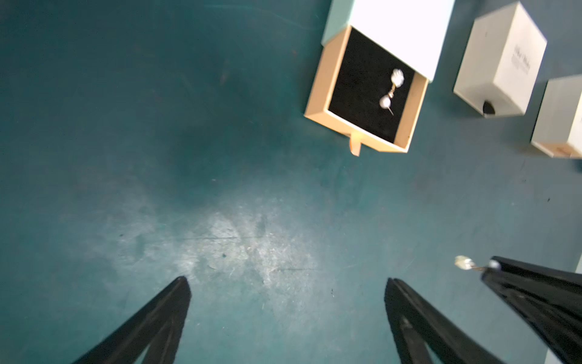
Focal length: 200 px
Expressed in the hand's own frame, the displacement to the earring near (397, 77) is 9.0 cm right, 8.1 cm up and 12.5 cm forward.
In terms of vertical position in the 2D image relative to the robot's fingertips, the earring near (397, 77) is further up.
